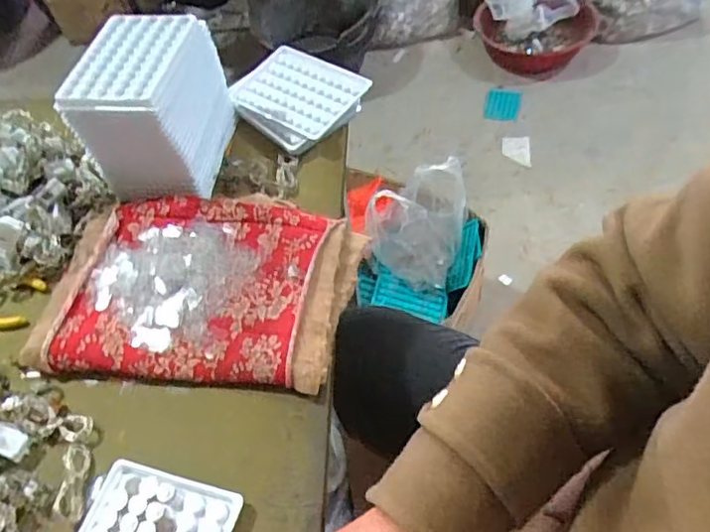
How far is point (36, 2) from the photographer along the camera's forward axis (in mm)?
1910

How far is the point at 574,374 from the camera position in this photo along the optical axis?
0.30 m

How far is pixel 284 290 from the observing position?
450mm

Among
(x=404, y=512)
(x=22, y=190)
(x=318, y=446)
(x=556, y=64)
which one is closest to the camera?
(x=404, y=512)

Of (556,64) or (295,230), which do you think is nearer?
(295,230)

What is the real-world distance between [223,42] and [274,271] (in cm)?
160.6

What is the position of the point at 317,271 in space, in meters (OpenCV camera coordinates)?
(-0.030, 0.004, 0.456)

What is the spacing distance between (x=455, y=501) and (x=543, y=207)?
3.900 ft

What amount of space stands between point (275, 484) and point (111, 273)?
0.22m

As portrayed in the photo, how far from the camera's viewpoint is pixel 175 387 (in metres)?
0.43

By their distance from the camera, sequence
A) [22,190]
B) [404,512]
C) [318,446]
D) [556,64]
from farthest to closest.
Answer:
[556,64] > [22,190] > [318,446] > [404,512]

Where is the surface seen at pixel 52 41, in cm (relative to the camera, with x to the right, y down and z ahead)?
(-107.2, -79.6, 201.5)

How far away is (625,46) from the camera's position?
1718mm

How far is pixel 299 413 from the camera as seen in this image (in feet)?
1.34

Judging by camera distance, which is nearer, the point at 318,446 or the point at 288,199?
the point at 318,446

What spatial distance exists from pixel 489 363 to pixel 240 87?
430 millimetres

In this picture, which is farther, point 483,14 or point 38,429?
point 483,14

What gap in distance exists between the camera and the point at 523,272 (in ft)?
4.22

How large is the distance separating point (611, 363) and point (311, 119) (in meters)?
0.37

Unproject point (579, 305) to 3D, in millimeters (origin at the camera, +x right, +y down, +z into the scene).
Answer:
(124, 22, 315)

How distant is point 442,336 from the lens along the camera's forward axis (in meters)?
0.52

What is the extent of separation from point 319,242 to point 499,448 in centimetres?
24.2

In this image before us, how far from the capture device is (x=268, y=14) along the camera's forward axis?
7.656ft
